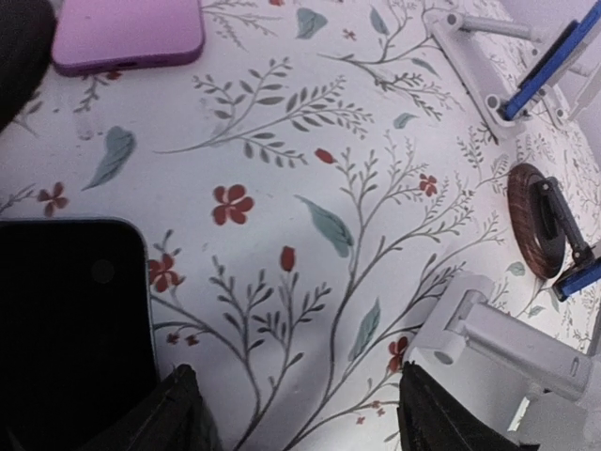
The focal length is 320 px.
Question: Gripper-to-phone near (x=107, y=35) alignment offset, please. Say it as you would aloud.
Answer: left eight centimetres, then up eleven centimetres

